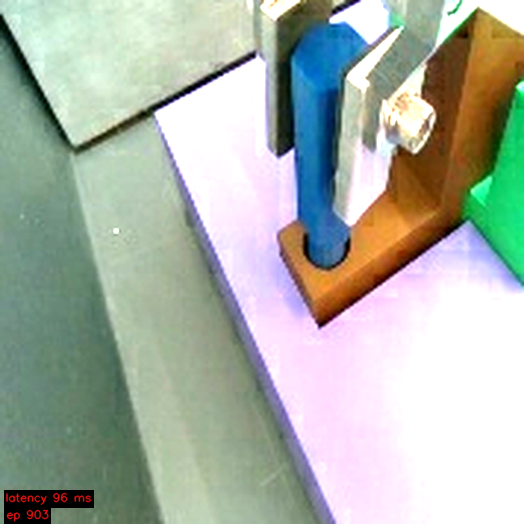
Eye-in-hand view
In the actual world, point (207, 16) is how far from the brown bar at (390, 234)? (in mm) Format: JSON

{"answer_mm": 216}

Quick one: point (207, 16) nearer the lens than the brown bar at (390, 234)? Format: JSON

{"answer": false}

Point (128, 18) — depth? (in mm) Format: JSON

{"answer_mm": 321}

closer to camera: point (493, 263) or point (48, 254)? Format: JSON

{"answer": "point (493, 263)"}

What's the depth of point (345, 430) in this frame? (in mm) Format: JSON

{"answer_mm": 157}

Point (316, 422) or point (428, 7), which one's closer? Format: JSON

{"answer": "point (428, 7)"}

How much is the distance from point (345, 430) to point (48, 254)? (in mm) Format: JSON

{"answer_mm": 162}

